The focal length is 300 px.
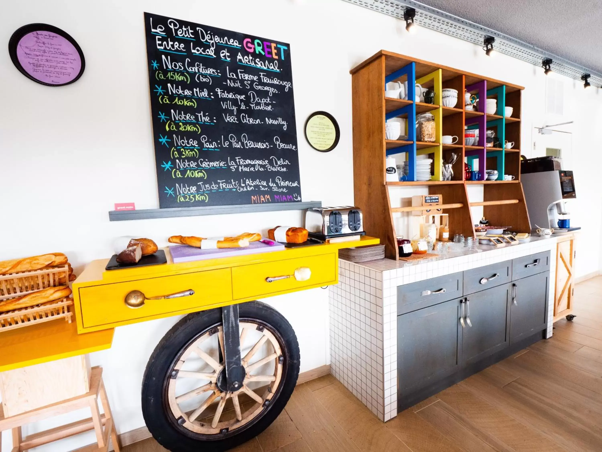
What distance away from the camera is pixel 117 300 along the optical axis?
117 cm

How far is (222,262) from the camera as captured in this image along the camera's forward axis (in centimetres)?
134

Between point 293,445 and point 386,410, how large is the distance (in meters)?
0.56

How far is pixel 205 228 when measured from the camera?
69.4 inches

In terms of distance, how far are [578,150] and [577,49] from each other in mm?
1311

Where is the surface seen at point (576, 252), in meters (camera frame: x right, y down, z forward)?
(3.52, 0.34, 3.87)

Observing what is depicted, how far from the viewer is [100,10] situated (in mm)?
1465

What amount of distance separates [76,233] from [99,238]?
3.9 inches

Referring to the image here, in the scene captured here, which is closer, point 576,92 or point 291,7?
point 291,7

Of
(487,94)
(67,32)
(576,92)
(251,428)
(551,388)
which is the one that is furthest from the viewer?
(576,92)

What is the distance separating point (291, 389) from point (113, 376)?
0.97 m

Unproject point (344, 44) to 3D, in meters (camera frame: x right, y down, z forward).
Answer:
(0.31, -1.28, 2.13)

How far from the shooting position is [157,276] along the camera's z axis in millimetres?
1222

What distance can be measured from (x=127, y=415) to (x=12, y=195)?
1260 mm

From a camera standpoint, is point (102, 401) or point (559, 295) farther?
point (559, 295)

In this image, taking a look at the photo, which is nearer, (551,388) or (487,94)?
(551,388)

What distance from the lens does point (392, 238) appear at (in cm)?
194

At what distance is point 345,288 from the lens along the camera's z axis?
2.00 m

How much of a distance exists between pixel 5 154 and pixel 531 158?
168 inches

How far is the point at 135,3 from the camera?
1531 mm

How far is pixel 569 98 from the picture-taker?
3.68m

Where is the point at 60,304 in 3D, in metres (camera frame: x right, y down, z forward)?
(-0.92, 0.30, 1.16)

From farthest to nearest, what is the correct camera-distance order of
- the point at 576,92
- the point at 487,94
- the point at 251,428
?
the point at 576,92, the point at 487,94, the point at 251,428
